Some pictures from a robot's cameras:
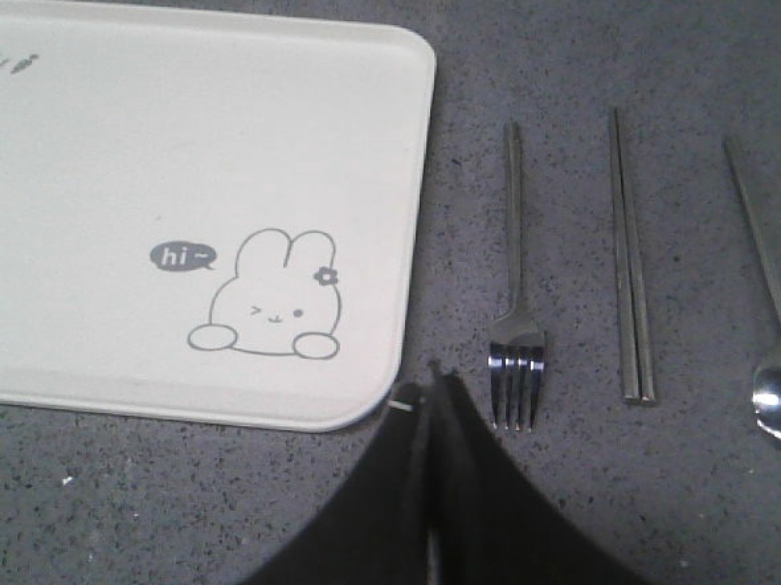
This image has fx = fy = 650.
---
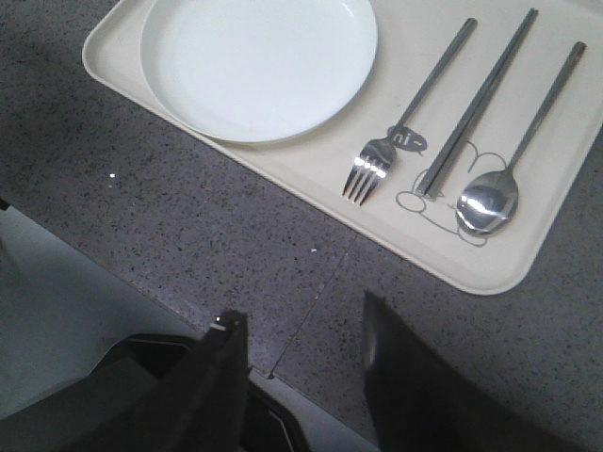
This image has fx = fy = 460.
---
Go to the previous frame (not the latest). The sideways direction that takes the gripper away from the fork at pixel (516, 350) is left.
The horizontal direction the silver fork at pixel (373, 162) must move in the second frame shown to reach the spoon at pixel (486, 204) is right.
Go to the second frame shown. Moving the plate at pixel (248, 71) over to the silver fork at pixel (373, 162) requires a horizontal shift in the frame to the right.
